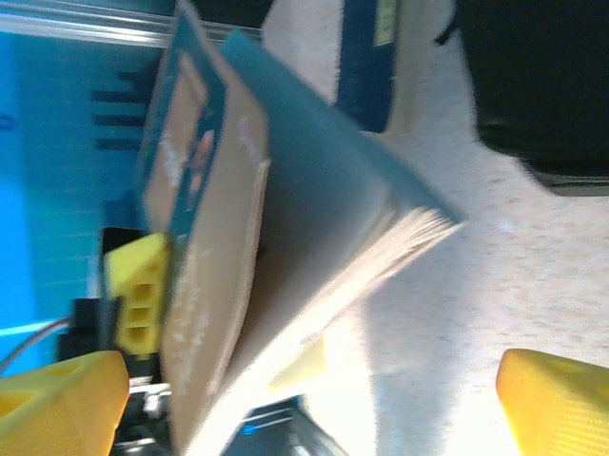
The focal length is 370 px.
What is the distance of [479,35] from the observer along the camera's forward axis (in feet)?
0.665

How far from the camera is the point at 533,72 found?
181mm

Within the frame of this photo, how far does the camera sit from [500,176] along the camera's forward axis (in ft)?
0.838

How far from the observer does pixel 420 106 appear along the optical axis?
0.324 meters

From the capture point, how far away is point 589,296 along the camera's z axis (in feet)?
0.686

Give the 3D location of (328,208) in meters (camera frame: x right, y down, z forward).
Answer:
(0.007, -0.007, 0.109)

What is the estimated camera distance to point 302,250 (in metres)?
0.115

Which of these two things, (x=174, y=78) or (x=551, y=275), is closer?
(x=174, y=78)

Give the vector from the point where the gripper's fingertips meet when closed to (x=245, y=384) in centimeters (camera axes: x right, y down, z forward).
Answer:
(-2.1, 1.6, 3.0)

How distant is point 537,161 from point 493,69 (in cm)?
5.5

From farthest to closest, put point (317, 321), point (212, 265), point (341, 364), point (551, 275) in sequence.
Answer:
point (341, 364) → point (551, 275) → point (212, 265) → point (317, 321)

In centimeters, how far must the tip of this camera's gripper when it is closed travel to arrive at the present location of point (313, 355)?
46.4

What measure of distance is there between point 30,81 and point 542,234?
75.6 cm

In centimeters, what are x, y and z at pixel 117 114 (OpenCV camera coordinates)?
(-33.4, -20.8, 65.5)

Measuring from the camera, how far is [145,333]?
0.196 m

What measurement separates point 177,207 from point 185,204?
0.014m

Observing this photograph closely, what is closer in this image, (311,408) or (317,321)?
(317,321)

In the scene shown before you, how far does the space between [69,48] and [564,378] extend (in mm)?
801

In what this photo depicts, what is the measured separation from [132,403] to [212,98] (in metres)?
0.179

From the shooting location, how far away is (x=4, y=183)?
588 mm

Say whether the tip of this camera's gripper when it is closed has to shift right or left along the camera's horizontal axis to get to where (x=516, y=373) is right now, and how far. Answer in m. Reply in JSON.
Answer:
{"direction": "right", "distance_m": 0.047}

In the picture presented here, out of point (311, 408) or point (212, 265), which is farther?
point (311, 408)

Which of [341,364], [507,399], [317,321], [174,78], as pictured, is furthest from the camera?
[341,364]

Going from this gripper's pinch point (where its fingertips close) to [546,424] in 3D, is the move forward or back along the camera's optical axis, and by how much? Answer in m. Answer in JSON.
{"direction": "back", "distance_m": 0.017}

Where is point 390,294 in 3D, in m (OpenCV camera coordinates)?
(0.088, 0.066, 0.387)

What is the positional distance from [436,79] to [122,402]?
310mm

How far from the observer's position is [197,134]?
161 mm
